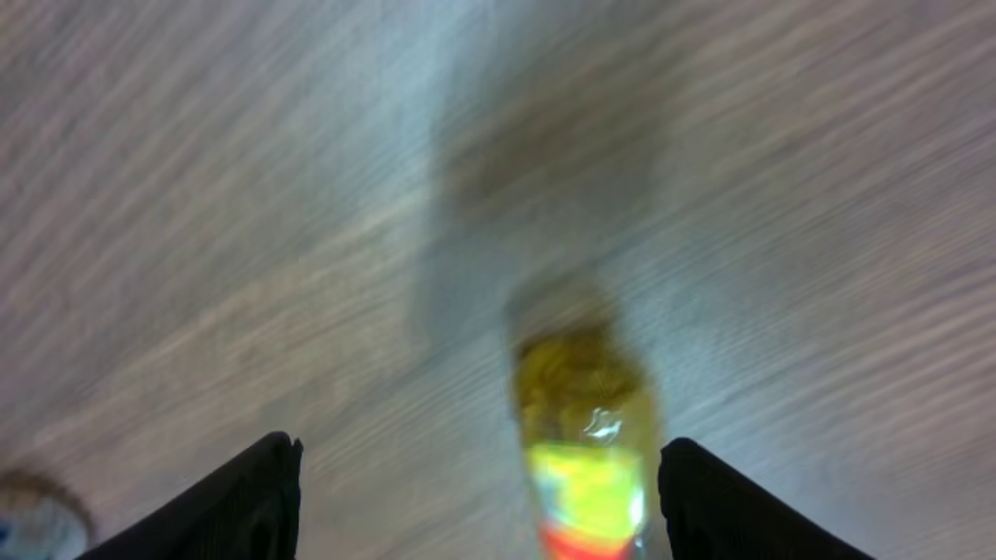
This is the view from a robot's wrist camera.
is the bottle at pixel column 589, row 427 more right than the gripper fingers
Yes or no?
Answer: yes
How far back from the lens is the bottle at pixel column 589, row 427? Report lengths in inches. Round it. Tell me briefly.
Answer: The camera is 8 inches from the bottle at pixel column 589, row 427.
